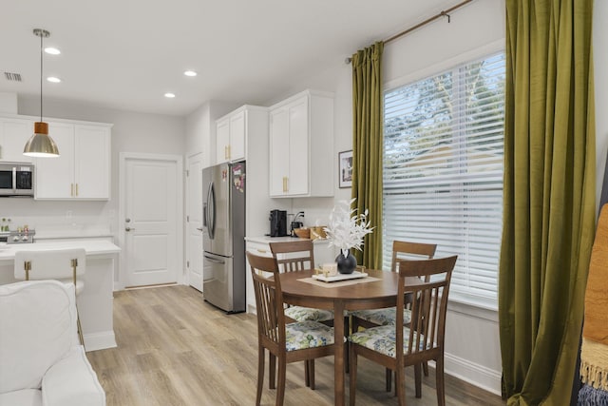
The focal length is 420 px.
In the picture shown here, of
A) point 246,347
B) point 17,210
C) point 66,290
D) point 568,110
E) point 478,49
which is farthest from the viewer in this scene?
point 17,210

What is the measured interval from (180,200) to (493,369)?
5.28 metres

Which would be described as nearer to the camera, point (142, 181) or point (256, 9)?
point (256, 9)

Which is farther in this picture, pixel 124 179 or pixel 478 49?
pixel 124 179

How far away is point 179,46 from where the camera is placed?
12.8ft

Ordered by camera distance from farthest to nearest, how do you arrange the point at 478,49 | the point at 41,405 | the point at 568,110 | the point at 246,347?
the point at 246,347 > the point at 478,49 > the point at 568,110 > the point at 41,405

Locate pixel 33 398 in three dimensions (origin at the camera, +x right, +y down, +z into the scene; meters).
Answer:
(-1.07, 0.77, 1.66)

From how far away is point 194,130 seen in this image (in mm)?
6422

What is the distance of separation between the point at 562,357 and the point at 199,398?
2171mm

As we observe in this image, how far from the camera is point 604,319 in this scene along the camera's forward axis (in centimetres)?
197

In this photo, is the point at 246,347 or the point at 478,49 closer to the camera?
the point at 478,49

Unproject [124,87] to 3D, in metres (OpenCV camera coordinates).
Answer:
(-2.20, -1.42, 5.16)

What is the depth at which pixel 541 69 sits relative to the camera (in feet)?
7.93

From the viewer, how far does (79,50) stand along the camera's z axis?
3990 mm

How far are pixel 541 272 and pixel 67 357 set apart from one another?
2.48 meters

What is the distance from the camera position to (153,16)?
3.30m

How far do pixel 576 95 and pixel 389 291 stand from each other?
57.4 inches

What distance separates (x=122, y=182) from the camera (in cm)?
634

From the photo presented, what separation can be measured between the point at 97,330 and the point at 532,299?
3.43 metres

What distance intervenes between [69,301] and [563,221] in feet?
8.44

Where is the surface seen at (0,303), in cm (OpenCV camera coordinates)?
(-128, 43, 177)

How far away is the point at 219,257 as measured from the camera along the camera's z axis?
16.7ft

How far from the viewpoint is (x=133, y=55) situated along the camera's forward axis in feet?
13.5
